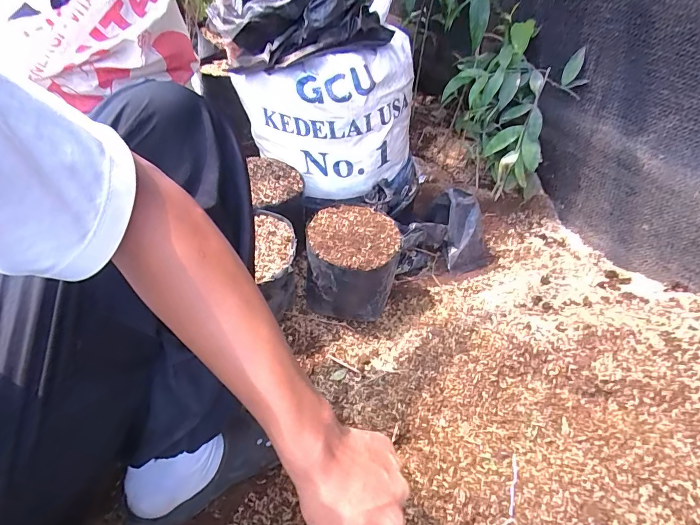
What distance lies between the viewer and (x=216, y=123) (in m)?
0.391

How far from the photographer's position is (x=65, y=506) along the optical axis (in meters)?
0.493

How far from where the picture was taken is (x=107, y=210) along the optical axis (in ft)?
0.817

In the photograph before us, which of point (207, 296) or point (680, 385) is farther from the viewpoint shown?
point (680, 385)

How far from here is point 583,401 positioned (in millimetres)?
551

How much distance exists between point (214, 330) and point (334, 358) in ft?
1.315

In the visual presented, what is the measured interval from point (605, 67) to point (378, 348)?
720mm

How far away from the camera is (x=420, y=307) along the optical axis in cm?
76.5

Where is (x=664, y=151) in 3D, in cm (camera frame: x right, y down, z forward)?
(57.8, -20.4, 71.6)

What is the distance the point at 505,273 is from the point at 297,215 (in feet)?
1.503

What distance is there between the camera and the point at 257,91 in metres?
0.783

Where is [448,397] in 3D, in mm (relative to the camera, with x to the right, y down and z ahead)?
(152, 208, 602)

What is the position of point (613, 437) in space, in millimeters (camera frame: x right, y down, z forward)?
(335, 223, 494)

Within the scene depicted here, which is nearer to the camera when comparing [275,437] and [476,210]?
[275,437]

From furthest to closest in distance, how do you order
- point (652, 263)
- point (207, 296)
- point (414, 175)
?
1. point (414, 175)
2. point (652, 263)
3. point (207, 296)

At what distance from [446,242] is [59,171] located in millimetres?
757

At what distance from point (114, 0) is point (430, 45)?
844 millimetres

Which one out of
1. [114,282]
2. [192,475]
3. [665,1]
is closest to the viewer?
[114,282]

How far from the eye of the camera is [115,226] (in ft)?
0.833

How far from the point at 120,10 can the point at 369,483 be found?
0.826 meters

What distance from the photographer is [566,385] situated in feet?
1.855

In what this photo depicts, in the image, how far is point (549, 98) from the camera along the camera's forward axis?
86.6 centimetres
